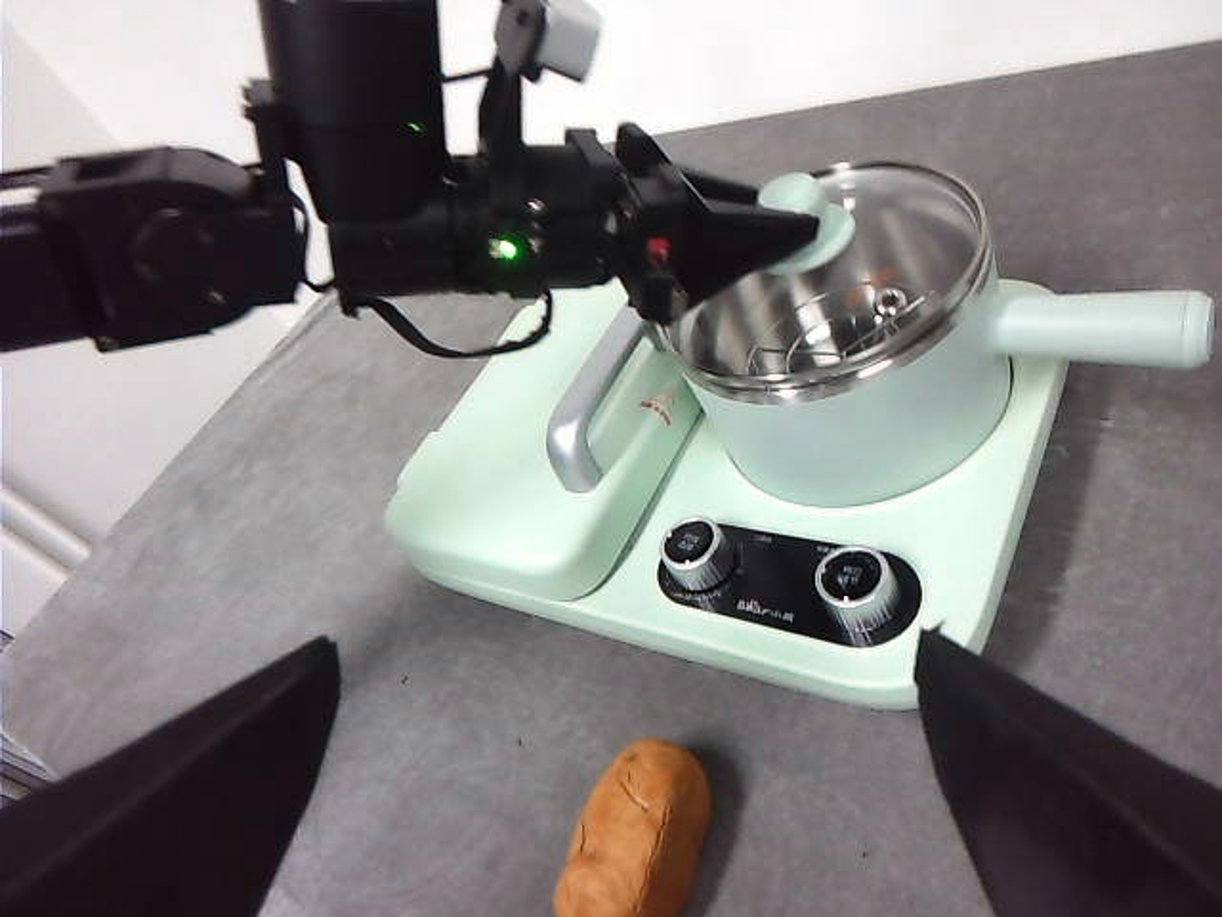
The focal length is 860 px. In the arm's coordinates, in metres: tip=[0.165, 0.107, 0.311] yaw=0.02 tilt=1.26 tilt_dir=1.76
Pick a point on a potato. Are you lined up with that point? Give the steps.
Potato: at (634, 831)
Spot straight below the gripper: below the picture
Gap right in the picture ≈ -0.117 m
Gap up in the picture ≈ 0.099 m
Picture right, in the arm's axes = (cos(yaw), sin(yaw)) = (cos(0.02), sin(0.02)) = (1.000, 0.020)
Picture up, in the arm's axes = (-sin(yaw), cos(yaw)) = (-0.020, 1.000)
Move = gap right × picture right + gap up × picture up = -0.117 × (1.000, 0.020) + 0.099 × (-0.020, 1.000) = (-0.119, 0.097) m
New position = tip + move = (0.165, 0.107) + (-0.119, 0.097) = (0.046, 0.204) m
Distance to move = √((-0.119)² + 0.097²) = 0.154 m
Lined up (within 0.02 m)? 0.154 ≥ 0.02, so no
